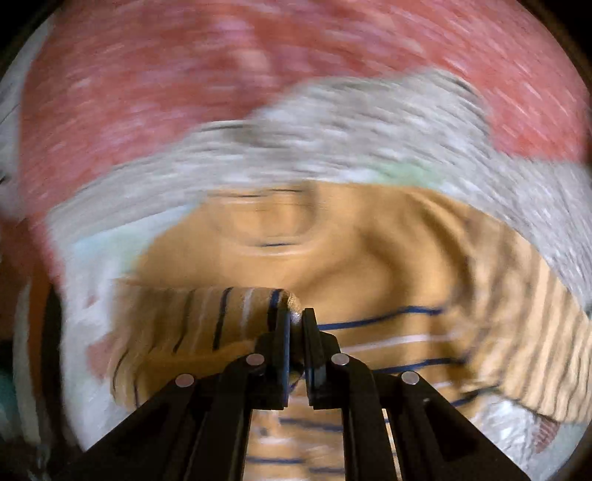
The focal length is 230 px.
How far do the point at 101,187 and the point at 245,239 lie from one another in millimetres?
302

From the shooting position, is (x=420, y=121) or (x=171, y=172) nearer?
(x=420, y=121)

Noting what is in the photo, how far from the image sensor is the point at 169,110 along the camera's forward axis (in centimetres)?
20.9

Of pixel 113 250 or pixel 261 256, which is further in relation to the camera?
pixel 113 250

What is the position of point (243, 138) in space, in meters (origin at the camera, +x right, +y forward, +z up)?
(-0.057, 0.236, 0.133)

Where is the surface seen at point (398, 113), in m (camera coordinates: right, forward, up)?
(0.112, 0.188, 0.147)

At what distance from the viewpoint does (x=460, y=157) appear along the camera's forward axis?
7.69 inches

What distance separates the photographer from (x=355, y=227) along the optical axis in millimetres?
199

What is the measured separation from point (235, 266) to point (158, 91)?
0.778ft

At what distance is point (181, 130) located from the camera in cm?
23.0

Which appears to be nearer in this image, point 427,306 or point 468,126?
point 427,306

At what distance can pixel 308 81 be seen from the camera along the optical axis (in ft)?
0.602

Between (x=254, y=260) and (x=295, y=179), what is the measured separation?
10.9 centimetres

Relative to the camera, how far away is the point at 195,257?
0.248 metres

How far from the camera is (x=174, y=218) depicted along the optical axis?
298 mm

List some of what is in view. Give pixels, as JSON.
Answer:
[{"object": "striped garment", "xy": [370, 259]}]

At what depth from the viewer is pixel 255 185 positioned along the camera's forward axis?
27.4 cm

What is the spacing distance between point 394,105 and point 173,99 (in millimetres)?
251
